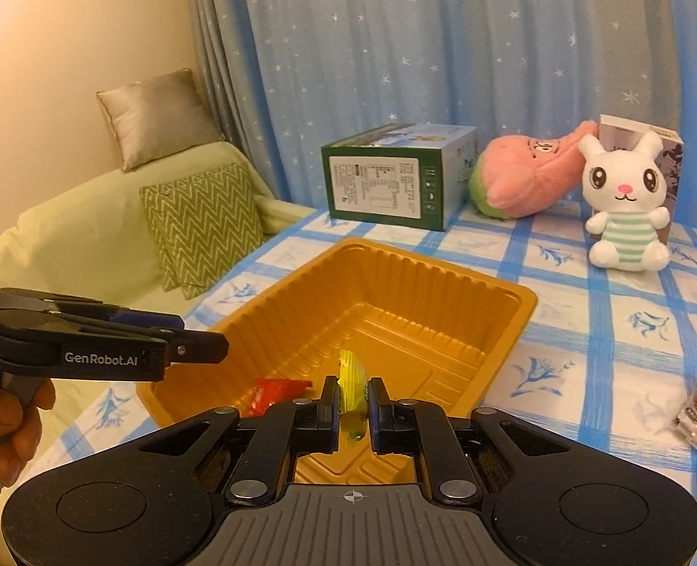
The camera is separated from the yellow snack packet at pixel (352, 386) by 13.0 cm.
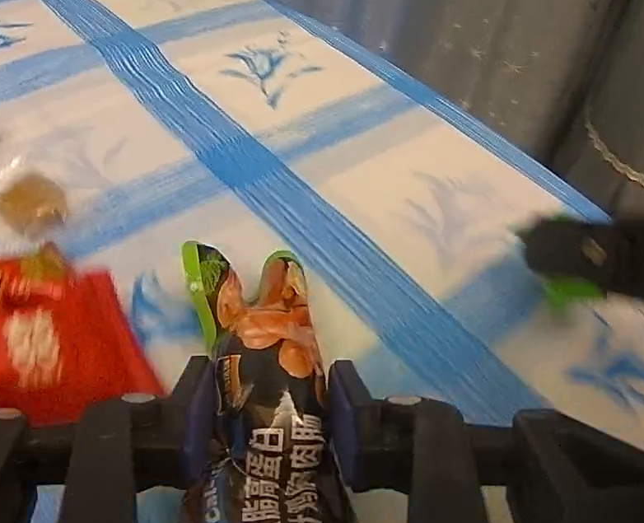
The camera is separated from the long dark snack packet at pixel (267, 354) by 14.7 cm.
